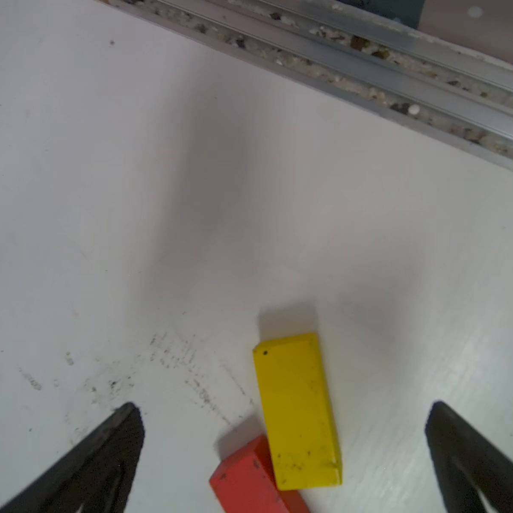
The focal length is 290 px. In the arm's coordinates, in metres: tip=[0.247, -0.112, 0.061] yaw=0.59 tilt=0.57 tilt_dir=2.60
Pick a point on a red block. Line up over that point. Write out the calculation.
Red block: pixel (248, 482)
Going straight down, the gripper lands at: (306, 377)
Error right in the image ~ -0.027 m
Error up in the image ~ -0.048 m
Image right, in the arm's axes = (cos(yaw), sin(yaw)) = (cos(0.59), sin(0.59)) = (0.831, 0.556)
Image up, in the arm's axes = (-sin(yaw), cos(yaw)) = (-0.556, 0.831)
Move = error right * image right + error up * image up = -0.027 * (0.831, 0.556) + (-0.048) * (-0.556, 0.831) = (0.004, -0.055) m
Target = tip + move = (0.247, -0.112) + (0.004, -0.055) = (0.251, -0.167) m
Length of the move = sqrt(0.004**2 + (-0.055)**2) = 0.055 m
Lined up already (within 0.02 m)? 0.055 >= 0.02, so no
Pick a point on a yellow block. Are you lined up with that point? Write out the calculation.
Yellow block: pixel (295, 408)
Going straight down, the gripper lands at: (306, 377)
Error right in the image ~ -0.005 m
Error up in the image ~ -0.013 m
Image right, in the arm's axes = (cos(yaw), sin(yaw)) = (cos(0.59), sin(0.59)) = (0.831, 0.556)
Image up, in the arm's axes = (-sin(yaw), cos(yaw)) = (-0.556, 0.831)
Move = error right * image right + error up * image up = -0.005 * (0.831, 0.556) + (-0.013) * (-0.556, 0.831) = (0.003, -0.014) m
Target = tip + move = (0.247, -0.112) + (0.003, -0.014) = (0.250, -0.126) m
Length of the move = sqrt(0.003**2 + (-0.014)**2) = 0.014 m
Lined up (within 0.02 m)? 0.014 < 0.02, so yes
